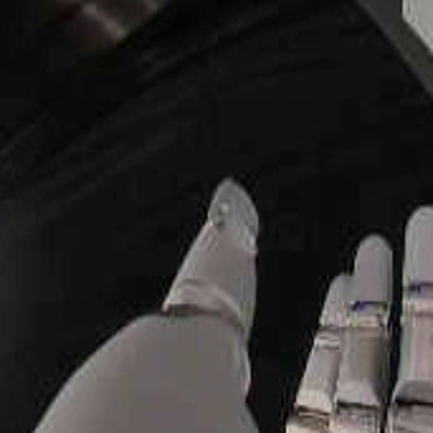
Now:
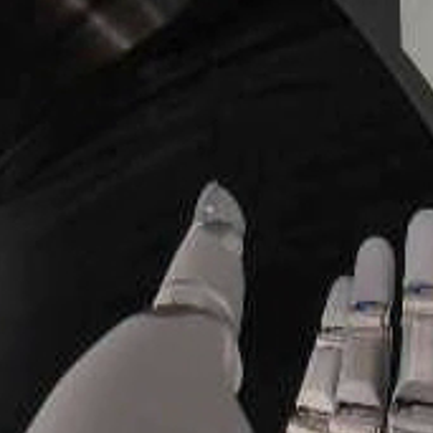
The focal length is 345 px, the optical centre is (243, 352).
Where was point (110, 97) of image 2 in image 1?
[107, 87]
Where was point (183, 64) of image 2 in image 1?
[180, 49]
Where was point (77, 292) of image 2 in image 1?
[79, 284]
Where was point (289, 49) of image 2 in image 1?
[288, 29]
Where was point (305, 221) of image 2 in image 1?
[308, 202]
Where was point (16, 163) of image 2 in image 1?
[15, 158]
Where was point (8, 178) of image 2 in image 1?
[8, 173]
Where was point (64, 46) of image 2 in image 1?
[59, 38]
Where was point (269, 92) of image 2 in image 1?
[268, 73]
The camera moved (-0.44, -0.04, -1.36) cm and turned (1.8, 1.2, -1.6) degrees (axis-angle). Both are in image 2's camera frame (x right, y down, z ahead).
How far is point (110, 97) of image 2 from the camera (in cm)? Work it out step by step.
In image 1: (107, 87)
Lens distortion: too large to triangulate
Depth: about 111.0 cm
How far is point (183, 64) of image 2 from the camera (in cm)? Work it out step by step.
In image 1: (180, 49)
Lens distortion: too large to triangulate
Depth: about 105.3 cm
